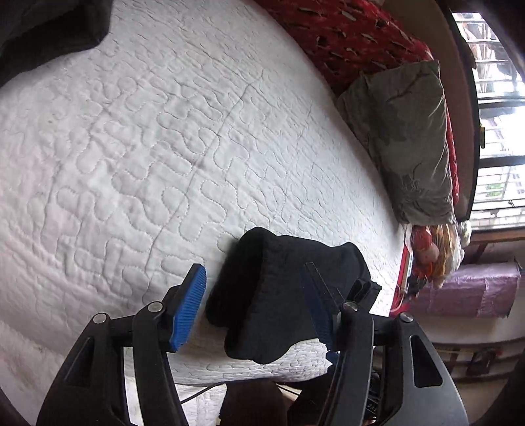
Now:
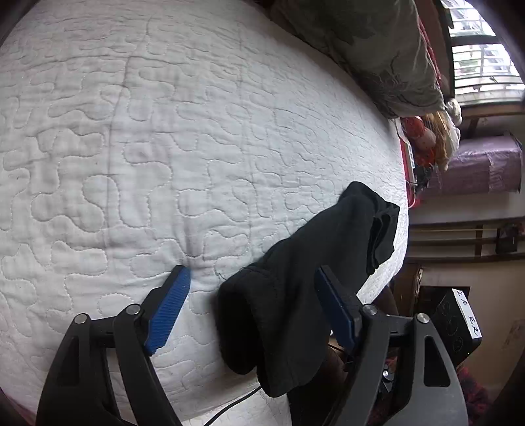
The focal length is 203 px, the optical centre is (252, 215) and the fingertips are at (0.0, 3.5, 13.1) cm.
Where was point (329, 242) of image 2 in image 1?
[319, 262]
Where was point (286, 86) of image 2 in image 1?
[326, 153]
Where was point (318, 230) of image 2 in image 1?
[314, 249]
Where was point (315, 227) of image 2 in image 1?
[310, 245]
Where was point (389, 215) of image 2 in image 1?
[371, 285]
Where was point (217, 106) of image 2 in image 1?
[283, 141]
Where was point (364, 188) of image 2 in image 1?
[356, 251]
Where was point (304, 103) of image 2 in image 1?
[334, 170]
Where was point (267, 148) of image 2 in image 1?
[300, 182]
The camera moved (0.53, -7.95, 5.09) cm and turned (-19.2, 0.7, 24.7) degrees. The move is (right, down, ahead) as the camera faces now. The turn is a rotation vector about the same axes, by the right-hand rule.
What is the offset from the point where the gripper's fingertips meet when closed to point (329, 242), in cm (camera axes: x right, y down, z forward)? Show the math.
In image 1: (319, 262)
Lens distortion: small
Without the rotation = (319, 262) rotated by (19.2, -0.7, -24.7) degrees = (315, 163)
Disparity in y = 163 - 242 = -79 px
Pixels from centre = 163 - 215 = -52 px
Depth = (focal length · move down - pixels from centre · move ahead) / disparity = (203 · (-7.95) - (-52) · 5.09) / (-79) = (-1613.85 - (-264.68)) / (-79) = -1349.17 / (-79) = 17.1 cm
Right of the camera ≈ 6.8 cm
Down from the camera ≈ 2.4 cm
From the fingertips = (right, down, depth) - fingertips = (6.8, 2.4, 17.1) - (0.0, 3.5, 13.1) = (6.8, -1.1, 4.0) cm
Between the fingers? no
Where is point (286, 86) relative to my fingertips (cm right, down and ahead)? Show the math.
In image 1: (326, 153)
Lens distortion: too large to triangulate
Depth ≈ 18.9 cm
Right of the camera ≈ 3.7 cm
Down from the camera ≈ -14.3 cm
From the fingertips = (right, down, depth) - fingertips = (3.7, -14.3, 18.9) - (0.0, 3.5, 13.1) = (3.7, -17.8, 5.8) cm
Between the fingers? no
